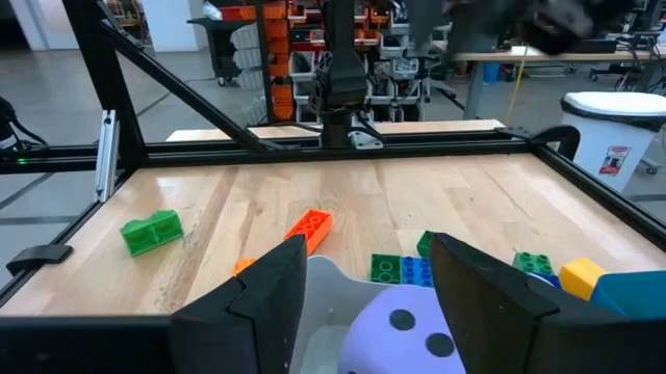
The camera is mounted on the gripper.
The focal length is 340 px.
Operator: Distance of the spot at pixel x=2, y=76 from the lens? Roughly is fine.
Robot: Around 14 feet.
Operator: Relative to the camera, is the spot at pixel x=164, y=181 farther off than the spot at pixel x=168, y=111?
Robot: No.
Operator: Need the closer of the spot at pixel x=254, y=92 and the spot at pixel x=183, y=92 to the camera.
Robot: The spot at pixel x=183, y=92.
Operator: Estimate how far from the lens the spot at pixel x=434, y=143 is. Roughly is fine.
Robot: Around 2 feet.
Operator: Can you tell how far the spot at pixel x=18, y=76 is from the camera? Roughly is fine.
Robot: Around 14 feet.
